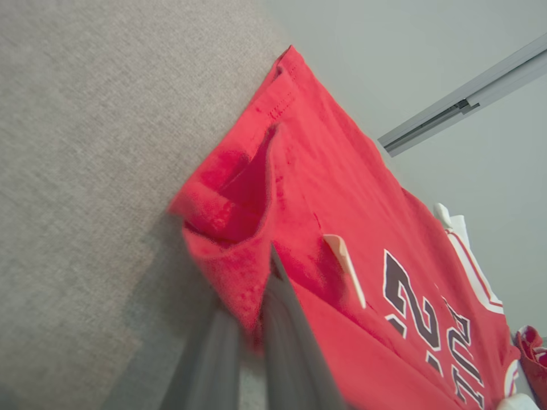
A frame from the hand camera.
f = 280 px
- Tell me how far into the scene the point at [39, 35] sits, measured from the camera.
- It's about 0.10 m away.
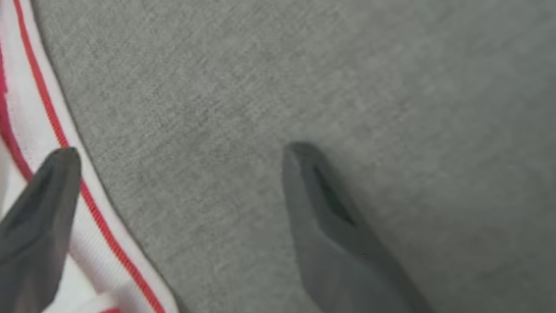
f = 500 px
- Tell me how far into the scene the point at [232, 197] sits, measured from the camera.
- It's about 0.10 m away.
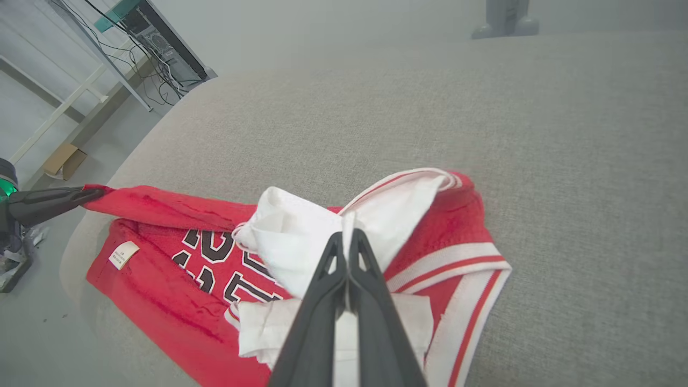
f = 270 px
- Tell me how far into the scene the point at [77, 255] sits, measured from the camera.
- It's about 0.40 m away.
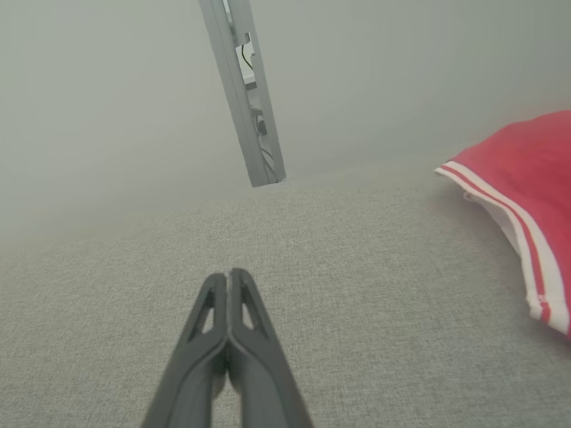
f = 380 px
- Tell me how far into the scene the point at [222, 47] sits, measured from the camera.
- It's about 0.62 m away.
